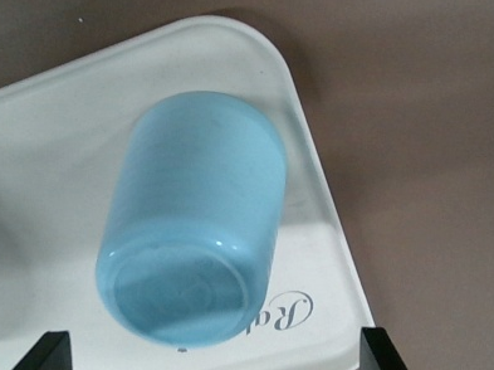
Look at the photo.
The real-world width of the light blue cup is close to 6 centimetres.
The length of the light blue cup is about 10 centimetres.
